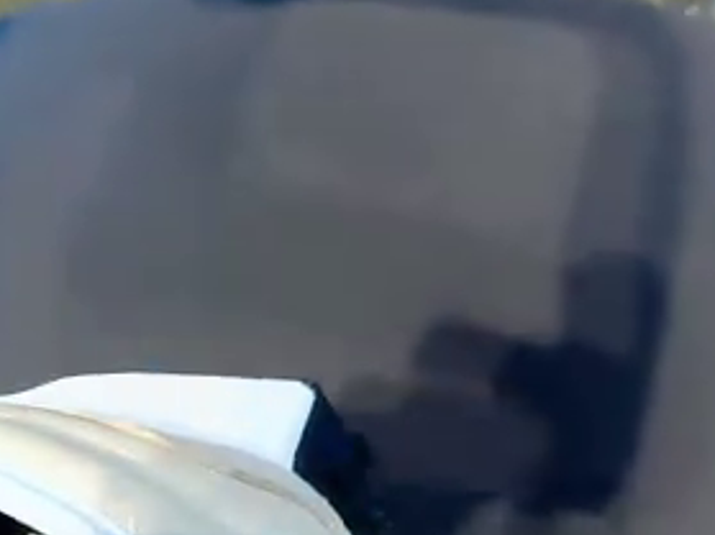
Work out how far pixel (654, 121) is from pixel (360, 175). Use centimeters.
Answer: 27.9 centimeters
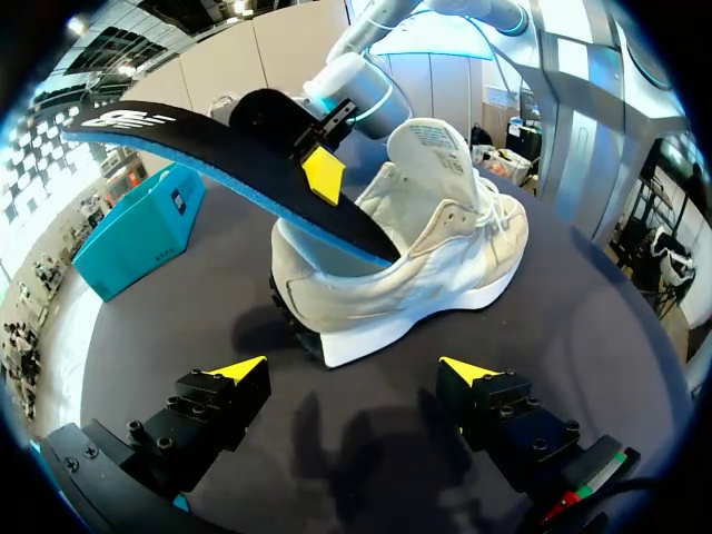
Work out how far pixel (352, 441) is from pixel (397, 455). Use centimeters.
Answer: 3.7 centimeters
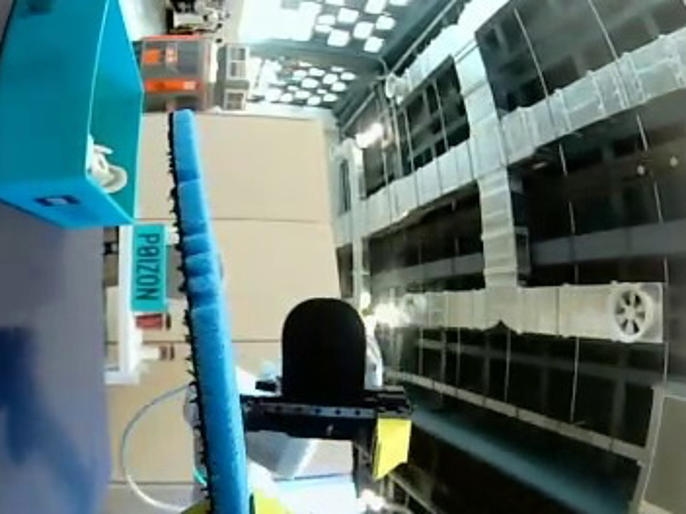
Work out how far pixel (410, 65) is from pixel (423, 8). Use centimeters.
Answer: 116.7 centimeters
